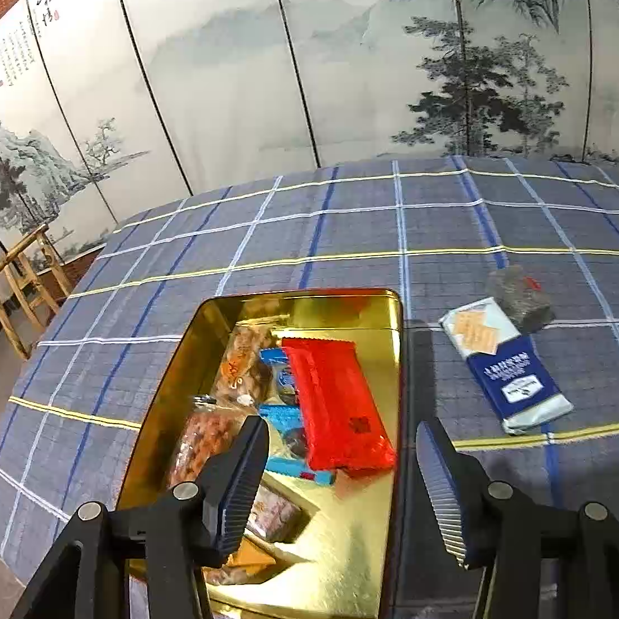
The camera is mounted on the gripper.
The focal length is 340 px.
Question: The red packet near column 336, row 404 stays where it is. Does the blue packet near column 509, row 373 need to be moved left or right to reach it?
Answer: left

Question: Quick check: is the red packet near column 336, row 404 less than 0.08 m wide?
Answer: yep

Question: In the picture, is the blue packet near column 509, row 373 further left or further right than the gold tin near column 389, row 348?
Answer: right

